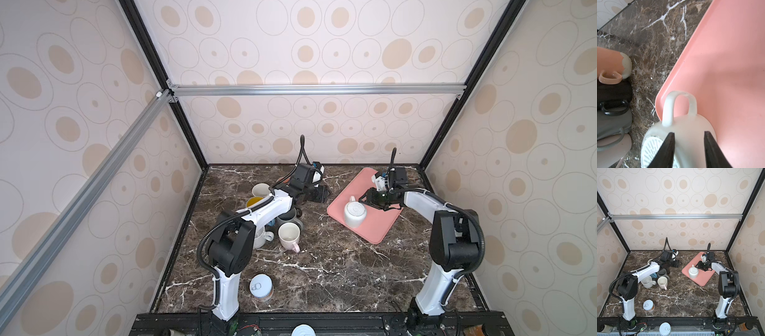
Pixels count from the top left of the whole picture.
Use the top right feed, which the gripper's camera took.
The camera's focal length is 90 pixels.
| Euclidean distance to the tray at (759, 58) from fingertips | 0.13 m |
